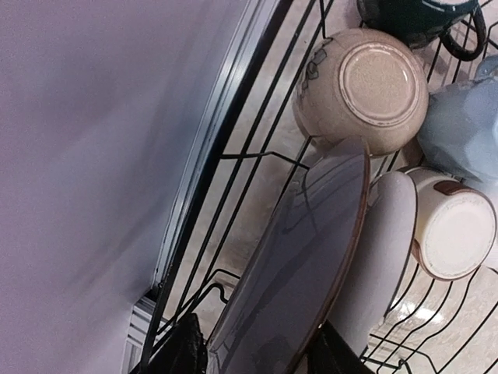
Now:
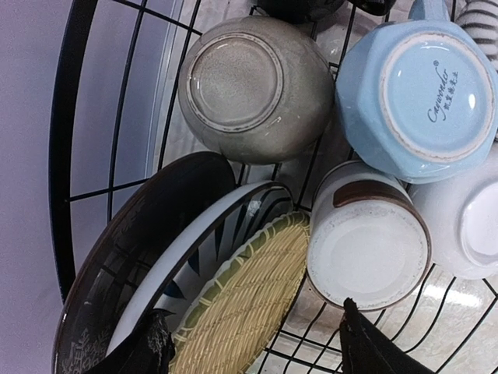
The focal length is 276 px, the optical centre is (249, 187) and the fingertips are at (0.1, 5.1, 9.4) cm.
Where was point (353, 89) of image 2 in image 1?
[485, 117]
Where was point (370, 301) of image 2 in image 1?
[456, 271]
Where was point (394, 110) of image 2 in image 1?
out of view
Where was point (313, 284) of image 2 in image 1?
[421, 256]
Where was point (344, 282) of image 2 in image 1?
[443, 255]
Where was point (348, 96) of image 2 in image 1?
[477, 121]
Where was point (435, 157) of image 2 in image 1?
out of view
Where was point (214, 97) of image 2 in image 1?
[361, 91]
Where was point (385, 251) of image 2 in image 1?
[473, 231]
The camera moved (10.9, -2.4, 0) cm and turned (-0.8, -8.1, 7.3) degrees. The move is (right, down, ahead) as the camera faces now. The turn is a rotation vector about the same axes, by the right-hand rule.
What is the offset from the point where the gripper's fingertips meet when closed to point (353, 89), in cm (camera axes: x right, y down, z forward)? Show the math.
Match in image 1: (485, 117)
Lens distortion: too large to triangulate
Depth ≈ 9.5 cm
Right of the camera ≈ 4.0 cm
Down from the camera ≈ -3.7 cm
From the fingertips = (right, down, depth) - fingertips = (4.0, -3.7, 9.5) - (0.1, 5.1, 9.4) = (3.9, -8.8, 0.1) cm
Would the fingertips close on that exact spot? no
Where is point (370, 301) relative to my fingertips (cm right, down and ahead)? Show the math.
Match in image 1: (456, 271)
Lens distortion: too large to triangulate
Depth ≈ 13.0 cm
Right of the camera ≈ 6.5 cm
Down from the camera ≈ 6.1 cm
From the fingertips = (right, down, depth) - fingertips = (6.5, 6.1, 13.0) - (0.1, 5.1, 9.4) = (6.4, 1.0, 3.6) cm
Would the fingertips close on that exact spot? no
